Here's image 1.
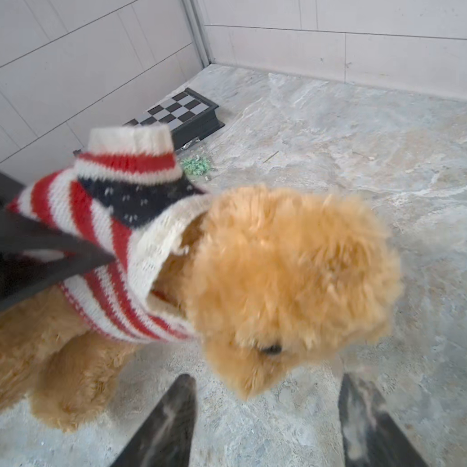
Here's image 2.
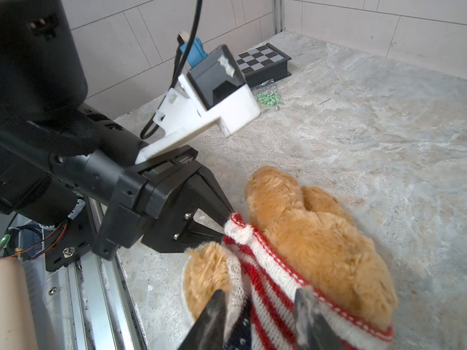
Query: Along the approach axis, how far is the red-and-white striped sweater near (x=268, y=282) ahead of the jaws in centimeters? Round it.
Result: 3 cm
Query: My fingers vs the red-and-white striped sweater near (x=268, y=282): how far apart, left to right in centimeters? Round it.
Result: 1 cm right
